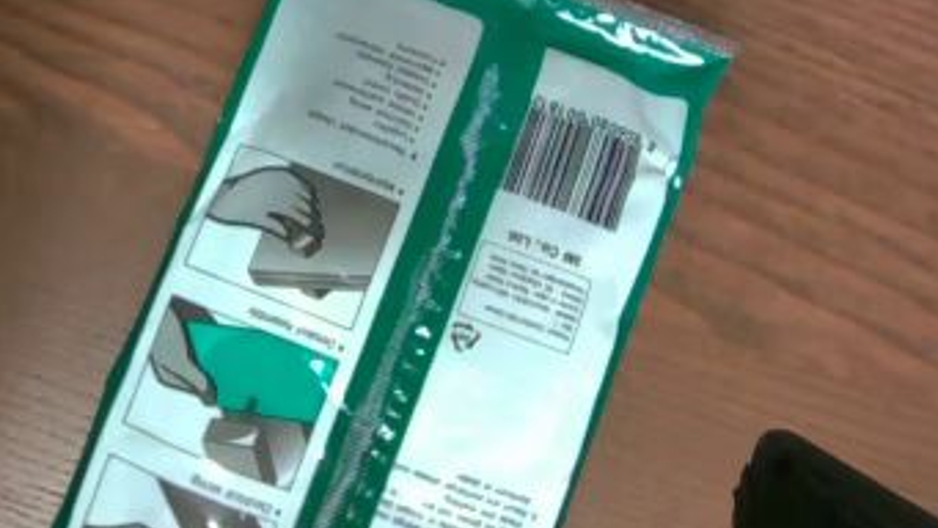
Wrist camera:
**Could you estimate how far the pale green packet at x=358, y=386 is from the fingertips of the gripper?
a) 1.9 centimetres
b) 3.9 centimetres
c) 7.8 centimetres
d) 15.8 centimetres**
d

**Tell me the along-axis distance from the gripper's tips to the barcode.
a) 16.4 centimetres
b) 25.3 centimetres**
a

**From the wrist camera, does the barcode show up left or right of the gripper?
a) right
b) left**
a

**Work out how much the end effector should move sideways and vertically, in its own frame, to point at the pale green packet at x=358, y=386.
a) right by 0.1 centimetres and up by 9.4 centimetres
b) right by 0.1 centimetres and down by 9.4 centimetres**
b

